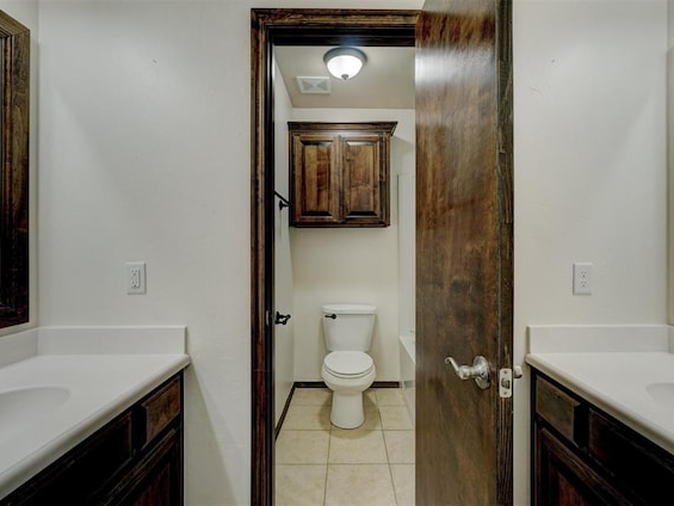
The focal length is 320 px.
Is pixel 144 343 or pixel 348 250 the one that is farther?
pixel 348 250

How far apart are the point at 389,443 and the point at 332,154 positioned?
2077mm

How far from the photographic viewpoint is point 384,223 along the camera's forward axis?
2597mm

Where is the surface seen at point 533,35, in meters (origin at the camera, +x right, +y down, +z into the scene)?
(0.72, -0.80, 1.15)

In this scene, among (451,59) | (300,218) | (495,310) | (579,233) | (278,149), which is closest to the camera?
(495,310)

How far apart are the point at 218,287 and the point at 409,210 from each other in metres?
1.75

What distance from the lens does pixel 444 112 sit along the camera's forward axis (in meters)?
1.00

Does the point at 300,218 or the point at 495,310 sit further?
the point at 300,218

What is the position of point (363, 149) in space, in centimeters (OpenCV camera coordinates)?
(21, -82, 256)

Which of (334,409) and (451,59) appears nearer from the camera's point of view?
(451,59)

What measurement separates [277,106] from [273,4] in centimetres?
75

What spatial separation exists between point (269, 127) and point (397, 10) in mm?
663

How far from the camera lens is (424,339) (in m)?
1.24

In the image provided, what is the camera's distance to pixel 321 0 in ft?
4.03

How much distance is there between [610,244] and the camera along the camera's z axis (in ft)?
3.75

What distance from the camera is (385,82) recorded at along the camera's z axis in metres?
2.29

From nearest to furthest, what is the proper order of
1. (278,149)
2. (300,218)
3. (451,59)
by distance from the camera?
(451,59), (278,149), (300,218)

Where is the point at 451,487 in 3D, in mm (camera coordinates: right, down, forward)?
(345, 702, 950)

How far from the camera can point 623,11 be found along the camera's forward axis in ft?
3.73

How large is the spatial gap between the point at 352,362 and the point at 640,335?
1.56 meters

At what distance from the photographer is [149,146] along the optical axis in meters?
1.24

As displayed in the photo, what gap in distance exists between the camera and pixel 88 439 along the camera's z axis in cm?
77

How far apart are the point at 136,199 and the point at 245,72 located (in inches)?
24.8
